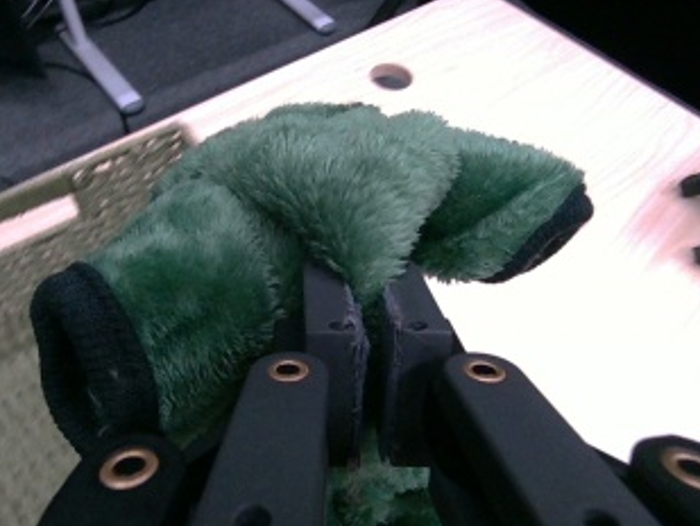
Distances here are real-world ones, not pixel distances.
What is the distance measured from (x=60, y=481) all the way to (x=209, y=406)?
0.953 feet

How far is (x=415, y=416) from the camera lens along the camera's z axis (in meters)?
0.084

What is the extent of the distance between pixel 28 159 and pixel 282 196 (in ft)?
4.879

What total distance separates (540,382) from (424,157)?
0.342 metres

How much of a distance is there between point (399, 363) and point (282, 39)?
5.900 feet

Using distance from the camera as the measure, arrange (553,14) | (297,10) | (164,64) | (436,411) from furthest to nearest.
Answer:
(553,14) → (297,10) → (164,64) → (436,411)

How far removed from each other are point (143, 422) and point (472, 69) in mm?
606

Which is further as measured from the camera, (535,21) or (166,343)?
(535,21)

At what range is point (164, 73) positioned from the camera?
1.516 metres

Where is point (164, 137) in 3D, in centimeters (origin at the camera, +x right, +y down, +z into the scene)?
(-13.1, -8.8, 33.4)

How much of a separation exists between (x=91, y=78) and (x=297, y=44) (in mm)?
684

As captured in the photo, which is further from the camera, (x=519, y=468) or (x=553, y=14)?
(x=553, y=14)

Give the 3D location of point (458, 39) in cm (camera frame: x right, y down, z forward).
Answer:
(13.7, -28.4, 63.2)

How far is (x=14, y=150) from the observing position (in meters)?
1.282

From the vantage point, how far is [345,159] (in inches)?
3.79

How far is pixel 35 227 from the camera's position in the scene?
40.2 centimetres

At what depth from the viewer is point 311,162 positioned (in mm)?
96

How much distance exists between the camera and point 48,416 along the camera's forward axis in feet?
1.076

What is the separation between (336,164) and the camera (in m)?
0.096

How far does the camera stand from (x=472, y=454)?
64 mm

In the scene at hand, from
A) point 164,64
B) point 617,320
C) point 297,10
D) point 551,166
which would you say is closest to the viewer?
point 551,166

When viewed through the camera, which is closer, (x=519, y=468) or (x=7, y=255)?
(x=519, y=468)

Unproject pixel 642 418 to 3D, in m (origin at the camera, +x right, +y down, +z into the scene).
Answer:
(0.221, 0.118, 0.390)
